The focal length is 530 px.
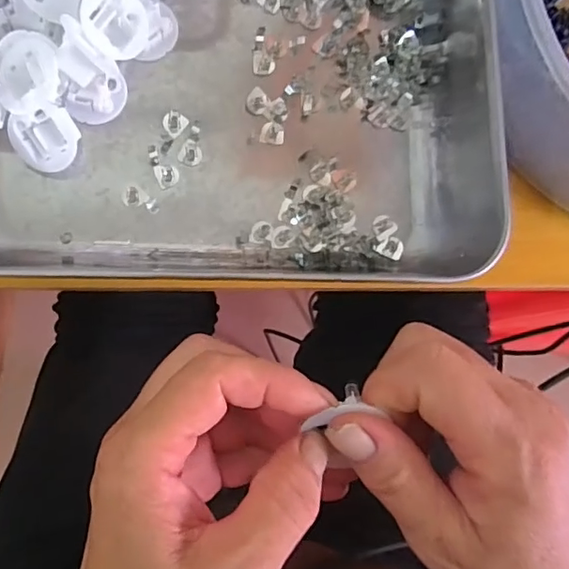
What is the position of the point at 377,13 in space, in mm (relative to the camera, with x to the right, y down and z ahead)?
(46, -148, 308)

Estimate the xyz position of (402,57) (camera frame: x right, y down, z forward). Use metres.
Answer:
(0.055, -0.116, 0.290)

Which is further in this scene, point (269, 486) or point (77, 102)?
point (77, 102)

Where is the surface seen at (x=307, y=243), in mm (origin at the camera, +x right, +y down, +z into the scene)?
(7, -20, 271)

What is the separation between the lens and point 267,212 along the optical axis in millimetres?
267

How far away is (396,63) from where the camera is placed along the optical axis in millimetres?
293

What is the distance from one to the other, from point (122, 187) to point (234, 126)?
0.065 meters

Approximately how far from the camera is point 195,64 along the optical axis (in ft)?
0.885

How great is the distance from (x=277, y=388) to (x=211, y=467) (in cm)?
5.1

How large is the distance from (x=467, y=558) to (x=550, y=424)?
50 mm

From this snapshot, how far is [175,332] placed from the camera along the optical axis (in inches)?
17.14

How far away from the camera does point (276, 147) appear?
0.273 m

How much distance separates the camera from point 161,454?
0.508 feet

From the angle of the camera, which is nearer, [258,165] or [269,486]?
[269,486]

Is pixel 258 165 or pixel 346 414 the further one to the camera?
pixel 258 165

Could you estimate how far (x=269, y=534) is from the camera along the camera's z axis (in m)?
0.155

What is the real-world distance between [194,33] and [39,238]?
21.1 centimetres

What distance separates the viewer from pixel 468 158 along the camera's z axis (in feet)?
0.877

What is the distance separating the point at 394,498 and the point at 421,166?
0.552 ft

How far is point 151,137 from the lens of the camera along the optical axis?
259mm

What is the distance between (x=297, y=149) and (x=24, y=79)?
5.26 inches
